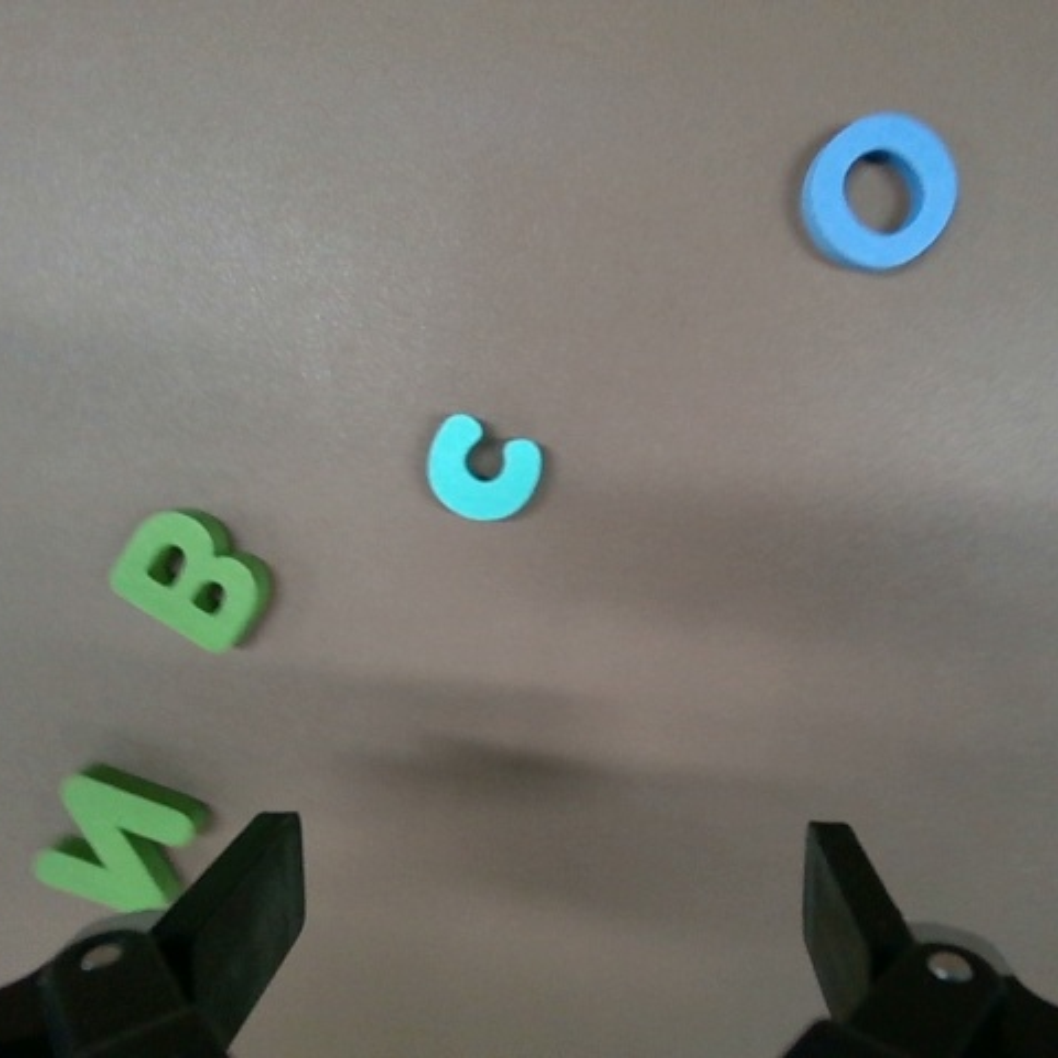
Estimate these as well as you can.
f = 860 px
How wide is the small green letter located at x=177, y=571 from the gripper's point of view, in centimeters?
3 centimeters
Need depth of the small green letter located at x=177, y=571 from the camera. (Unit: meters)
0.20 meters
